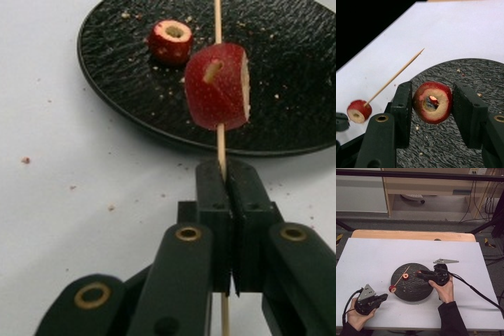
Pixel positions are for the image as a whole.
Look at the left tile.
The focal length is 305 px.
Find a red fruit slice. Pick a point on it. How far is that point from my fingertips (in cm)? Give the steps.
Where the fingertips would meet: pixel (217, 188), depth ≈ 11.4 cm
Red fruit slice: pixel (217, 86), depth ≈ 8.8 cm
Forward = object depth - fingertip depth = 8.8 - 11.4 = -2.6 cm
Right of the fingertips ≈ -0.2 cm
Down from the fingertips ≈ -3.1 cm
Total distance = sqrt(forward^2 + right^2 + down^2) = sqrt((-2.6)^2 + (-0.2)^2 + (-3.1)^2) = 4.1 cm
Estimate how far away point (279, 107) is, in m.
0.19
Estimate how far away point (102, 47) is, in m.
0.20
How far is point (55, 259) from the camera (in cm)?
13.5
